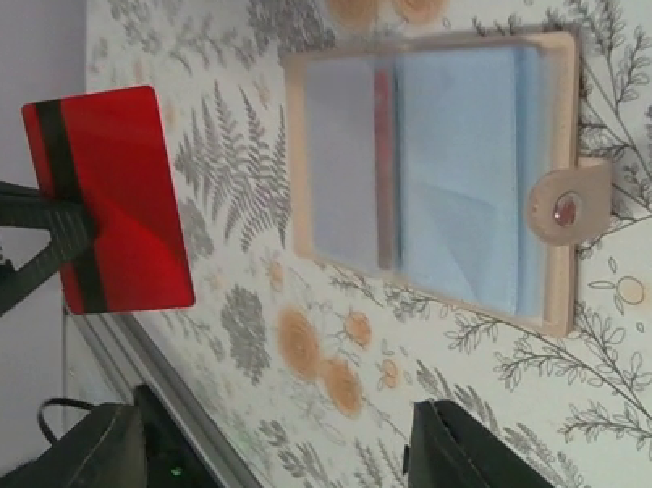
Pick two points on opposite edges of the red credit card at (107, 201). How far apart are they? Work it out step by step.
Physical size ≈ 8.3 cm
Edges: (87, 95), (128, 311)
Apparent size = sqrt((128 - 87)^2 + (311 - 95)^2) = 220 px
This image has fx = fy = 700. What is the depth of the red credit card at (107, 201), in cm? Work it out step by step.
Depth = focal length * physical size / apparent size = 700 * 8.3 / 220 = 26.4 cm
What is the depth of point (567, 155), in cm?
22.5
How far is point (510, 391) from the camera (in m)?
0.266
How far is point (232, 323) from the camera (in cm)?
45.1
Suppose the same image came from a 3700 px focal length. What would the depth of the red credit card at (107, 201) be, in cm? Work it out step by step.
Depth = focal length * physical size / apparent size = 3700 * 8.3 / 220 = 139.6 cm
